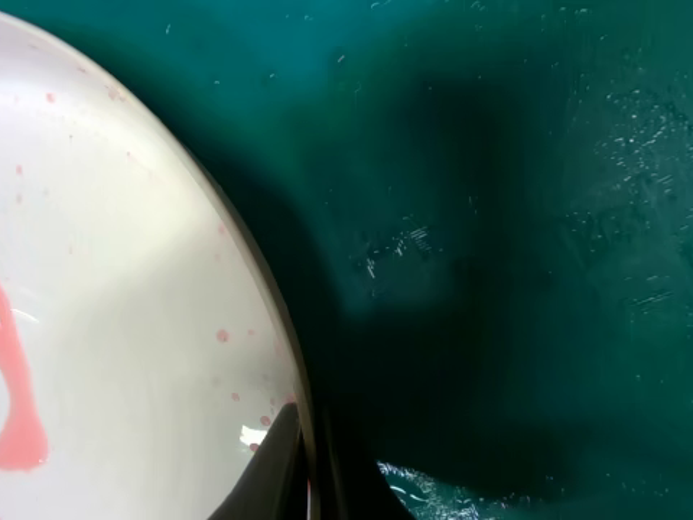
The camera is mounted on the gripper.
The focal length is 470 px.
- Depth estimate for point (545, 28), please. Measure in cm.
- 7.6 cm
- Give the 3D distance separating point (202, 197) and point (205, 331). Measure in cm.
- 2.8 cm
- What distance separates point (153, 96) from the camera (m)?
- 0.095 m
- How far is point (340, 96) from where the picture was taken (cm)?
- 8.6 cm
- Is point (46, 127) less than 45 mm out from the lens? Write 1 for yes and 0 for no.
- 0
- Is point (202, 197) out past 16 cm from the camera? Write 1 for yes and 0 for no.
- 0
